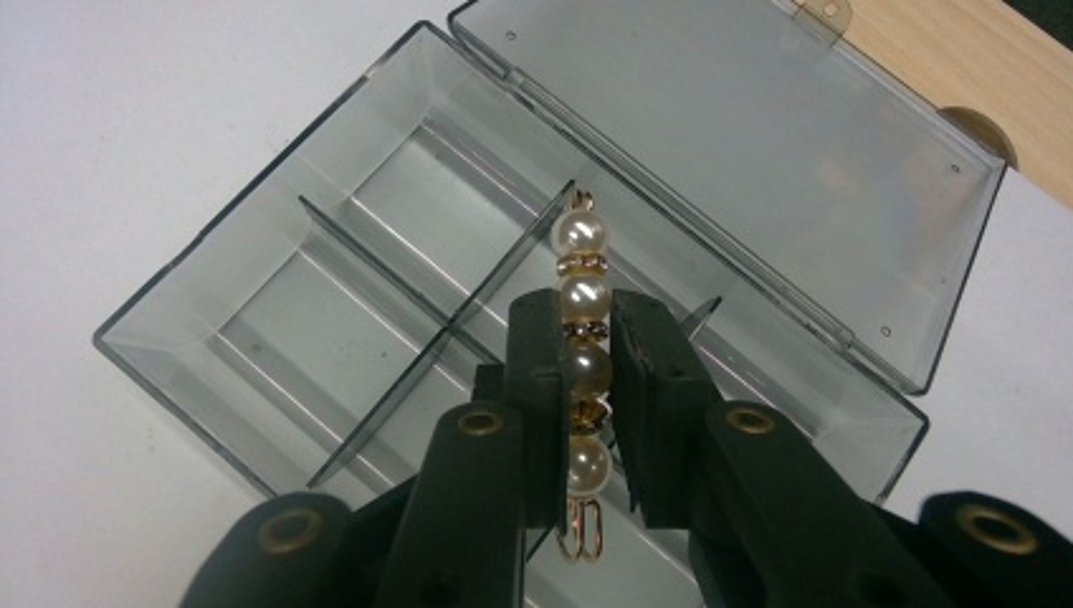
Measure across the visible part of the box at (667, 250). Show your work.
Real size ~ 25.2 cm
Endpoints: (180, 255), (974, 247)
Size in pixels = sqrt((974 - 180)**2 + (255 - 247)**2) = 794 px
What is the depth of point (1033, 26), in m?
0.253
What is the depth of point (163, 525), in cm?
16.6
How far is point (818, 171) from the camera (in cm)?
20.2
